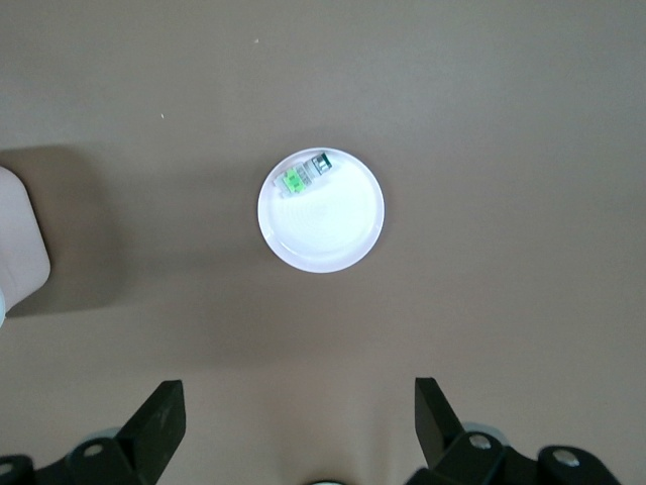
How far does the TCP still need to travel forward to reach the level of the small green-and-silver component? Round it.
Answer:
Roughly 40cm.
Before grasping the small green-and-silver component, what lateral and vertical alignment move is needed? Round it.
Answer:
3cm to the left and 10cm up should do it.
